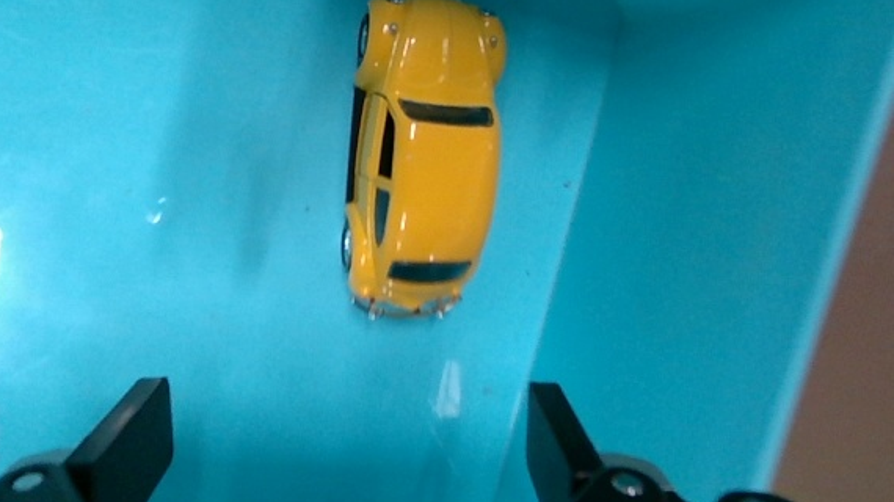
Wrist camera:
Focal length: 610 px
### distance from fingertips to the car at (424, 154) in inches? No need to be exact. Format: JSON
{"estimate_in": 3}

